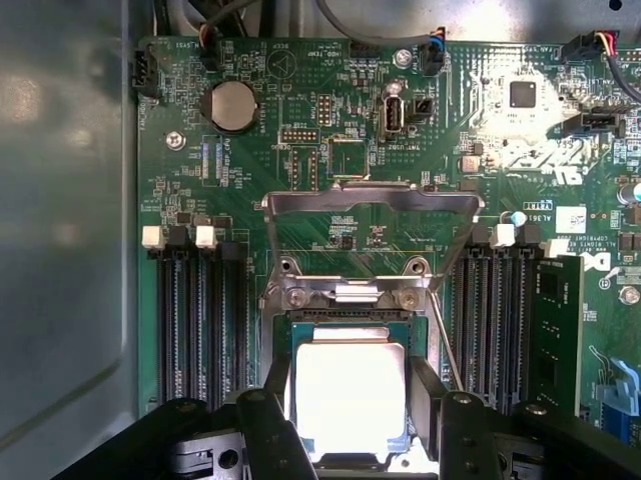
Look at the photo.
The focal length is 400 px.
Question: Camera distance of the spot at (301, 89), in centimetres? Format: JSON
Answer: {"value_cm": 16.6}

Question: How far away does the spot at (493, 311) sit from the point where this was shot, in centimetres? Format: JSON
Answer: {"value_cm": 16.6}

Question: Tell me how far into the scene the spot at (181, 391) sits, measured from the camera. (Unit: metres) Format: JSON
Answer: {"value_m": 0.168}

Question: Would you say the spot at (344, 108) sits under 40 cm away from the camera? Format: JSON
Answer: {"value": true}

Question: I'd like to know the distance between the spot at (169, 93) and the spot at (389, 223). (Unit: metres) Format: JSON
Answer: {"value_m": 0.108}

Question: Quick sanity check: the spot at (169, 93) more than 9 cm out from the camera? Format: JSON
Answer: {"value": true}

